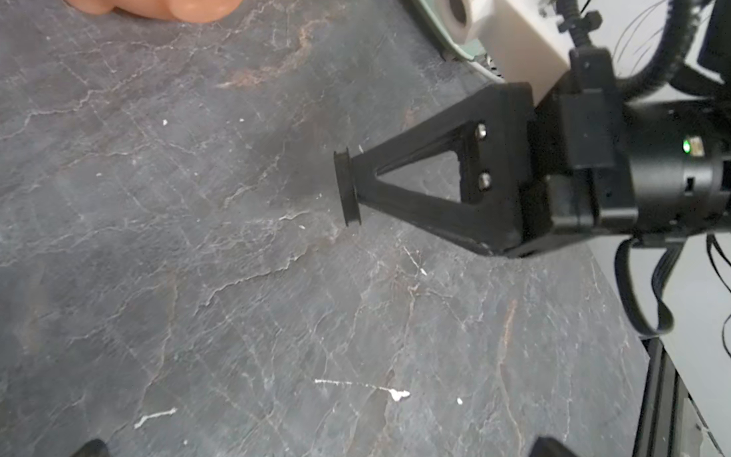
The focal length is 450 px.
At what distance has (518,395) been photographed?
1.125 feet

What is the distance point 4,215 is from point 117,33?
10.4 cm

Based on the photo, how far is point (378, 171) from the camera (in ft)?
0.689

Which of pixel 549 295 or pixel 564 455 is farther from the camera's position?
pixel 549 295

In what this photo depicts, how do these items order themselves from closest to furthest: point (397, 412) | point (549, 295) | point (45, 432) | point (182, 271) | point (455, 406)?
point (45, 432), point (182, 271), point (397, 412), point (455, 406), point (549, 295)

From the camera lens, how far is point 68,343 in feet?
0.489

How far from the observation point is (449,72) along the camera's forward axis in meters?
0.478

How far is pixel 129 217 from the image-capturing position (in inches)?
7.05

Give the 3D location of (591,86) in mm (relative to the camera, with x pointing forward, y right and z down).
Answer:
(172, 83, -50)

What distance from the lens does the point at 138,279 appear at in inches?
6.82

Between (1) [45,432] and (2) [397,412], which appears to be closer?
(1) [45,432]

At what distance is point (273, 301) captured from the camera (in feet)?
0.712

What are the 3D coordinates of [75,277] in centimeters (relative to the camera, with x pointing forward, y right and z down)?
(15.7, -10.8, 1.7)

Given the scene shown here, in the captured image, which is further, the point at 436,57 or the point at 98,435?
the point at 436,57

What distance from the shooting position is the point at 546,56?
208mm

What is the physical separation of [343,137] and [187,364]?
0.178 meters

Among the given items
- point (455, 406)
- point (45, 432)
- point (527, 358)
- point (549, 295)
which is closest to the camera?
point (45, 432)

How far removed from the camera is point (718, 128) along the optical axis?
0.637 ft

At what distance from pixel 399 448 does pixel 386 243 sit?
0.111m

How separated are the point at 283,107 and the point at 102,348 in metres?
0.168

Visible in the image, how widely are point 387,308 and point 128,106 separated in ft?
0.579

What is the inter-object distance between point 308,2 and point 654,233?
0.269 metres

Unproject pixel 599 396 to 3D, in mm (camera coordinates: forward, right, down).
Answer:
(438, 207, 139)
